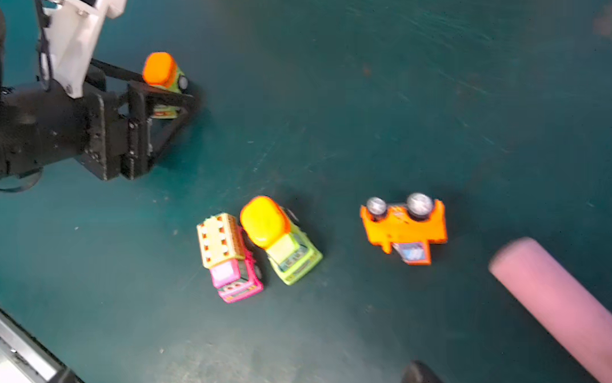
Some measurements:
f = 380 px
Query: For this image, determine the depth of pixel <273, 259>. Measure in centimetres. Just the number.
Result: 24.5
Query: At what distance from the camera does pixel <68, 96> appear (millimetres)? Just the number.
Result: 231
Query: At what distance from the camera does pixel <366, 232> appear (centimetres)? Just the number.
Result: 26.4
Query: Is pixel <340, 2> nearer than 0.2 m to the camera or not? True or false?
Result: false
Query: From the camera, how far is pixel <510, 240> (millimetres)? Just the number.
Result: 243
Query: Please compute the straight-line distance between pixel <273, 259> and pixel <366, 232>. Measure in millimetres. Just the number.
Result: 63
